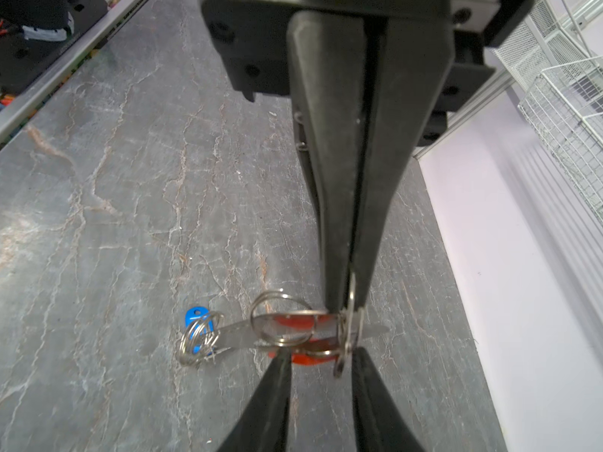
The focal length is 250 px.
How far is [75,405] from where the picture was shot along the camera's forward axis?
0.633 ft

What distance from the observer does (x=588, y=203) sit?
326mm

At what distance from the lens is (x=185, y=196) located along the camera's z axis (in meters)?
0.303

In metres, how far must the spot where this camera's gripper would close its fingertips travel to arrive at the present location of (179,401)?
0.185

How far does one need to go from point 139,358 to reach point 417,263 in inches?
18.14

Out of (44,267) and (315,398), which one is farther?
(315,398)

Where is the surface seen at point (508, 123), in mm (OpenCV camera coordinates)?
(506, -234, 573)

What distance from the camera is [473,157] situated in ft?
2.048

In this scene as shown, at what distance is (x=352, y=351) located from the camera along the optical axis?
8.9 centimetres

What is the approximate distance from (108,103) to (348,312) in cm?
36.0

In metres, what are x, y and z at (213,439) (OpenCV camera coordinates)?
(-0.072, 0.165, 0.222)

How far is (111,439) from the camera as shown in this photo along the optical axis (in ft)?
0.638

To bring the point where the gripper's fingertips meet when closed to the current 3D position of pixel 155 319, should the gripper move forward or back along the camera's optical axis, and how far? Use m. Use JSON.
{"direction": "forward", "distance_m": 0.141}

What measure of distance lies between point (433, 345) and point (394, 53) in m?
0.464

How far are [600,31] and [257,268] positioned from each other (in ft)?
2.562

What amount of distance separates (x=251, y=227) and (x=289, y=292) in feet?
0.297

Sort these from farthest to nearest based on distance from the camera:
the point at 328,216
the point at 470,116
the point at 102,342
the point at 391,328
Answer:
the point at 470,116, the point at 391,328, the point at 102,342, the point at 328,216

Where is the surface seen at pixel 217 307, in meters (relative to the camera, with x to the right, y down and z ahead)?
(-0.084, 0.077, 0.268)

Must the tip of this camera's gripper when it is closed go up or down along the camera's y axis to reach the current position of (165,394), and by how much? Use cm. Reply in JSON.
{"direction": "down", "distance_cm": 8.0}

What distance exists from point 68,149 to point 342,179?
30.8 cm

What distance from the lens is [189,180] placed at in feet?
1.028

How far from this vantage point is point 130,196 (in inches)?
10.70

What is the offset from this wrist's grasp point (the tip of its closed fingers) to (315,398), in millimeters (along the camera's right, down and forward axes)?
(10, 126, 183)

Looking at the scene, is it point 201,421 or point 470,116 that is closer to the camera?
point 201,421

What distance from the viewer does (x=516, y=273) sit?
0.483m

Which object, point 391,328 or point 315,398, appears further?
point 391,328

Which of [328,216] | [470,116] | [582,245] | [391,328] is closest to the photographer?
[328,216]
